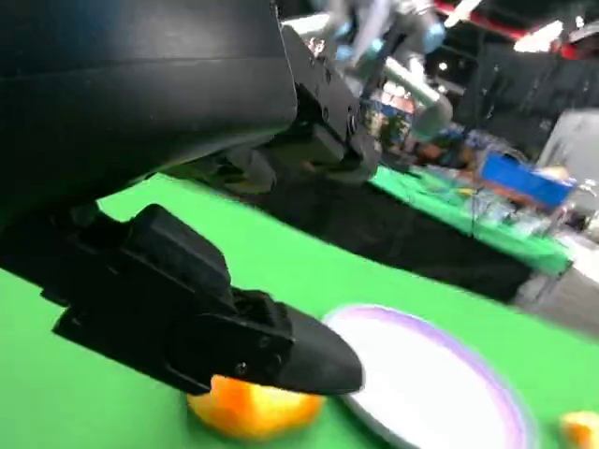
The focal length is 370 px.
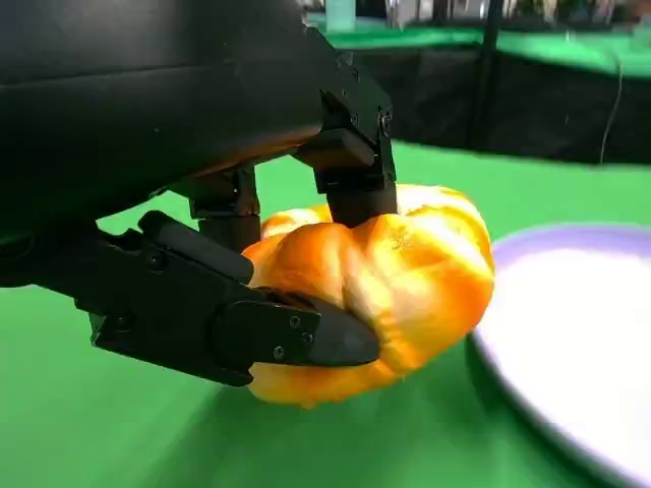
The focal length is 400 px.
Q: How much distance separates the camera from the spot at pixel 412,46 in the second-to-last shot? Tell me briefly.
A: It's 5.6 ft away.
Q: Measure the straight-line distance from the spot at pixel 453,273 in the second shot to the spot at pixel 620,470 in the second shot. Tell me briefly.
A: Straight line: 0.3 ft.
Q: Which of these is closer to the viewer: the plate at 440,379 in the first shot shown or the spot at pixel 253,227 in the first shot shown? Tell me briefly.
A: Going with the plate at 440,379 in the first shot shown.
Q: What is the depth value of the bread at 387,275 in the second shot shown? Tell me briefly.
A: Close to 0.4 ft.
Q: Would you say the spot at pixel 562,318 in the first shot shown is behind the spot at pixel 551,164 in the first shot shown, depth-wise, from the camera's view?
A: No
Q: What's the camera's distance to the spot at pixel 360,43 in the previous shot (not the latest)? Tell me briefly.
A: Approximately 5.5 ft.
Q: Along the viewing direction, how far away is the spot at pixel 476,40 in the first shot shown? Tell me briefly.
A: 14.2 ft or so.
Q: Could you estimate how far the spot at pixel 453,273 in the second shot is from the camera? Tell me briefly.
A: Estimated at 0.4 ft.
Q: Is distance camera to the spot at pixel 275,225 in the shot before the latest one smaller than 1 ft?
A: No
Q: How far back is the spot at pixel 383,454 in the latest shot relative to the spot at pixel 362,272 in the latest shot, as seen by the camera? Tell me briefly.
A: It's 0.1 ft deeper.
